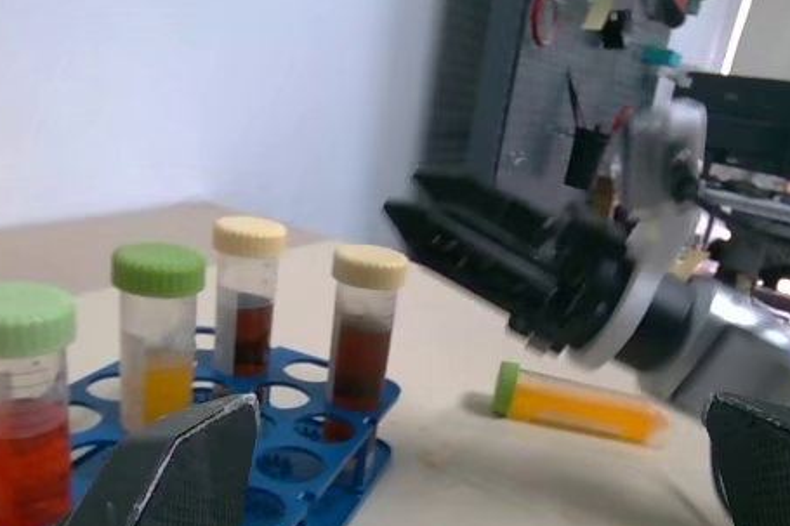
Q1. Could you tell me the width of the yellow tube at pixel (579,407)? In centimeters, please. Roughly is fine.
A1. About 3 centimeters.

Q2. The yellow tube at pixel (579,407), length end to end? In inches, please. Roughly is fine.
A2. About 4 inches.

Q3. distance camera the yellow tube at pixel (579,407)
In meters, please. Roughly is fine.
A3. About 0.44 meters.

